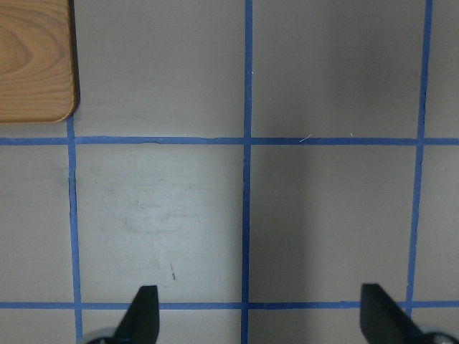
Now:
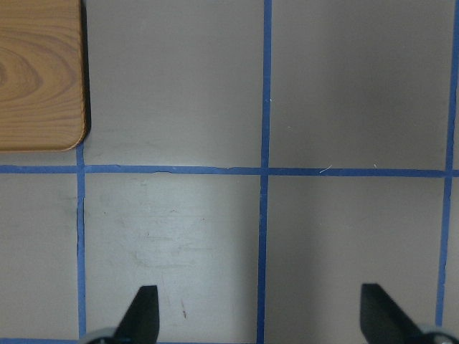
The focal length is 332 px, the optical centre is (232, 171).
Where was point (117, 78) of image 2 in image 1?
[105, 52]
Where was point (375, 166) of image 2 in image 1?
[351, 135]
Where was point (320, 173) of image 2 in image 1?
[300, 142]
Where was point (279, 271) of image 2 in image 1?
[262, 235]
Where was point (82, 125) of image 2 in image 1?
[72, 98]
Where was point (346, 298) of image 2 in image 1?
[325, 259]
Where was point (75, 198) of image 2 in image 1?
[67, 168]
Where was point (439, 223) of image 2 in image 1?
[411, 189]
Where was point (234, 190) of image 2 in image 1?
[218, 160]
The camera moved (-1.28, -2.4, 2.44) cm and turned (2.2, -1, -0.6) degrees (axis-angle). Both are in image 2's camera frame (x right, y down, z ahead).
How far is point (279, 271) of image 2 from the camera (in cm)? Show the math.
Match in image 1: (262, 235)
Lens distortion: small
Corrected for the turn = (262, 235) rotated by (-2.2, 1, 0.6) degrees = (267, 249)
Parallax in y = 249 - 271 = -22 px
Pixels from centre = 249 - 171 = 78 px
Depth = (focal length · move down - pixels from centre · move ahead) / parallax = (332 · (-2.4) - 78 · 2.44) / (-22) = (-796.8 - 190.32) / (-22) = -987.12 / (-22) = 44.9 cm
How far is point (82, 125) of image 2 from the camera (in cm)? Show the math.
Match in image 1: (72, 98)
Lens distortion: small
Corrected for the turn = (72, 98) rotated by (-2.2, 1, 0.6) degrees = (81, 110)
Parallax in y = 110 - 125 = -15 px
Pixels from centre = 110 - 171 = -61 px
Depth = (focal length · move down - pixels from centre · move ahead) / parallax = (332 · (-2.4) - (-61) · 2.44) / (-15) = (-796.8 - (-148.84)) / (-15) = -647.96 / (-15) = 43.2 cm
